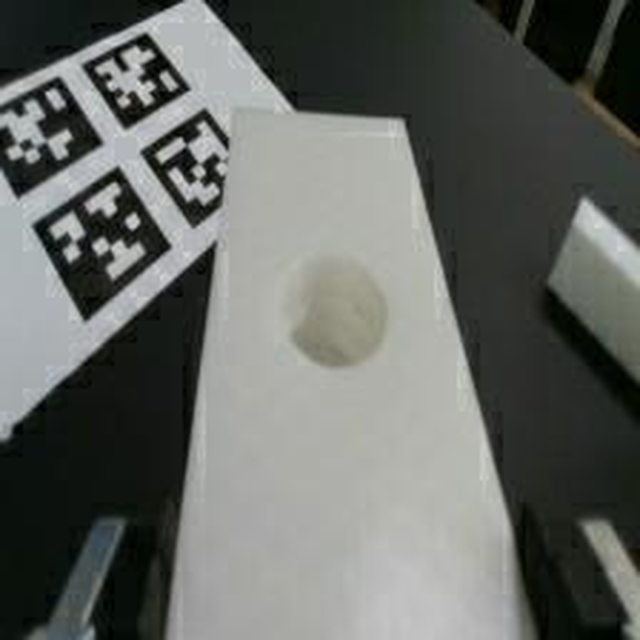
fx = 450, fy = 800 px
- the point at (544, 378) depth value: 10.1 inches
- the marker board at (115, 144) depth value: 10.3 inches
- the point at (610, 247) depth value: 10.4 inches
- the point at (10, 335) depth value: 7.9 inches
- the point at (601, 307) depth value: 10.7 inches
